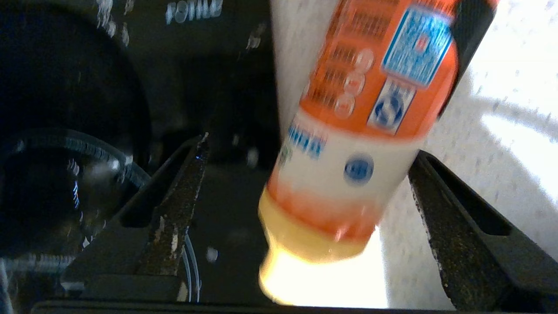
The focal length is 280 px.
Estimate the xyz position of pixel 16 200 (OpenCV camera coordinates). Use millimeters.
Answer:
(-172, 26, 184)

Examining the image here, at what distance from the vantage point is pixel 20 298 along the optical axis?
0.208 m

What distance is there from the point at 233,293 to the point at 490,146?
0.532 feet

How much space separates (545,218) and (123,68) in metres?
0.219

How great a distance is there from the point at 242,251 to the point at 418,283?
97 mm

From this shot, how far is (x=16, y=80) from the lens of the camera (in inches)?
6.28

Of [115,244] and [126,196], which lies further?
[126,196]

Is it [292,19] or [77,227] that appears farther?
[77,227]

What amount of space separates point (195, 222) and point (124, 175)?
5.0 cm

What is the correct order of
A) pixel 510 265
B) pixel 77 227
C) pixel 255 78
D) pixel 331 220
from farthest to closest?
pixel 77 227
pixel 255 78
pixel 331 220
pixel 510 265

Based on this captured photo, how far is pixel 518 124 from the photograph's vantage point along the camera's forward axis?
0.123 m

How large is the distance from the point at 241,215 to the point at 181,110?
6.6cm

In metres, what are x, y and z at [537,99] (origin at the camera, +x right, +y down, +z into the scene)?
(0.109, -0.026, 0.120)

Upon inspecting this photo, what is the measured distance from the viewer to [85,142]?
0.164 m

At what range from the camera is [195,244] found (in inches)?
6.78

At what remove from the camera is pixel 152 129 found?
0.155 metres

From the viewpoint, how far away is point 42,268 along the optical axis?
7.74 inches

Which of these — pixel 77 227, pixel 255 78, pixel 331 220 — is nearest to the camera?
pixel 331 220

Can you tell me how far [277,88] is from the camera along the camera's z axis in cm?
13.9

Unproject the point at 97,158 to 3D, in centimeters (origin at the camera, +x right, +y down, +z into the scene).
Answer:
(-10.7, -0.1, 16.6)

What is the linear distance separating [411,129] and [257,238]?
105mm

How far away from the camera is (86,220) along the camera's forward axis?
0.589 feet

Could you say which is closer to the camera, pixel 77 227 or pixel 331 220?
pixel 331 220
